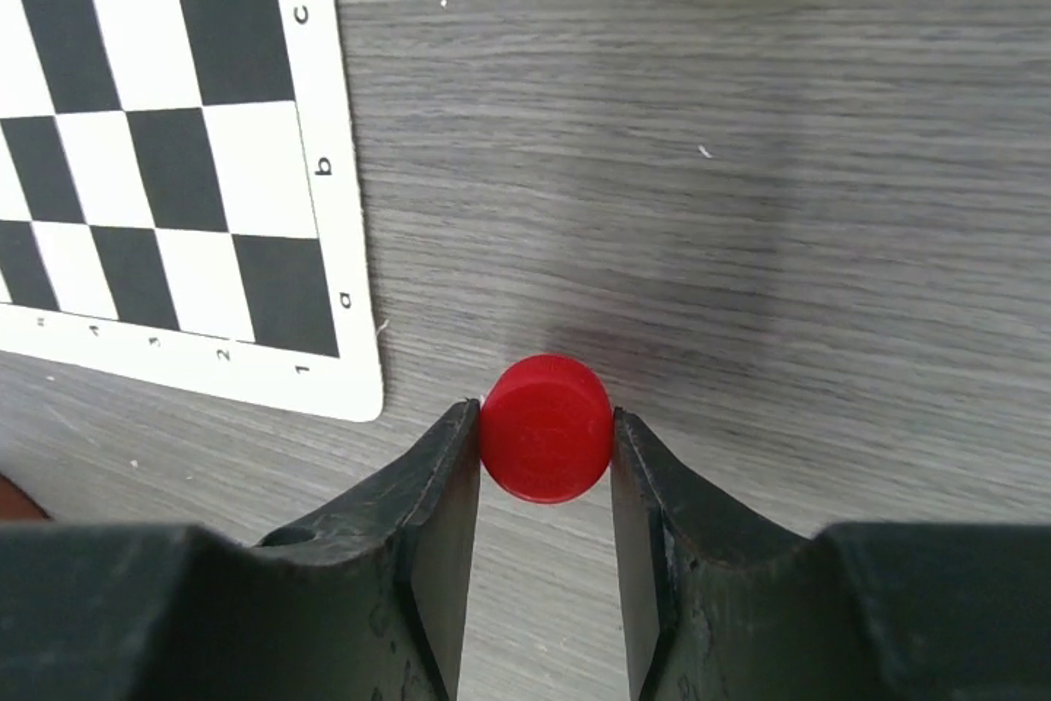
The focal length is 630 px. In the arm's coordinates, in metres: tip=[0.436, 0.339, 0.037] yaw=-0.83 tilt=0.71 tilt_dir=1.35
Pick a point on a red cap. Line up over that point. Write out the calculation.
Red cap: pixel (548, 422)
Spot straight below the gripper: (545, 423)
Gap right in the picture ~ 0.007 m
Gap up in the picture ~ 0.006 m
Picture right, in the arm's axes = (cos(yaw), sin(yaw)) = (cos(-0.83), sin(-0.83)) = (0.675, -0.738)
Picture up, in the arm's axes = (-sin(yaw), cos(yaw)) = (0.738, 0.675)
Move = gap right * picture right + gap up * picture up = 0.007 * (0.675, -0.738) + 0.006 * (0.738, 0.675) = (0.009, -0.001) m
New position = tip + move = (0.436, 0.339) + (0.009, -0.001) = (0.445, 0.338) m
Length of the move = sqrt(0.009**2 + (-0.001)**2) = 0.009 m
Lined up before the move (within 0.02 m)? 0.009 < 0.02, so yes
